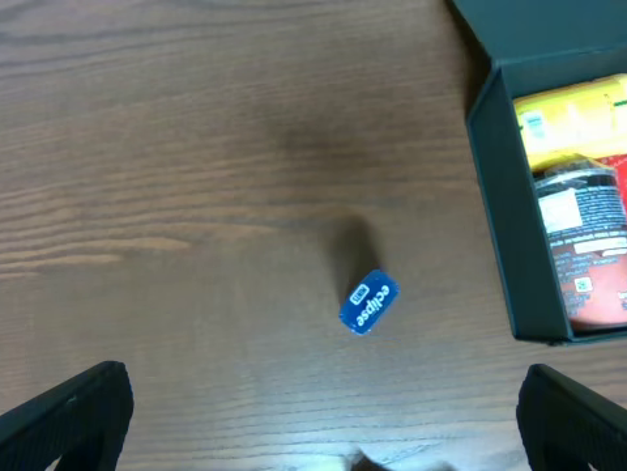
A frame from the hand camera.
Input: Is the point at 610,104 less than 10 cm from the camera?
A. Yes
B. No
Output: B
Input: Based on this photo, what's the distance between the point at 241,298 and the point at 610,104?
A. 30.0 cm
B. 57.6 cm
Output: A
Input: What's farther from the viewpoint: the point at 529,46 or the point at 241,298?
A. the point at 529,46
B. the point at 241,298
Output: B
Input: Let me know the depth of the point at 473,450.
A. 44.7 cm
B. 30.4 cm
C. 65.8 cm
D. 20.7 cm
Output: B
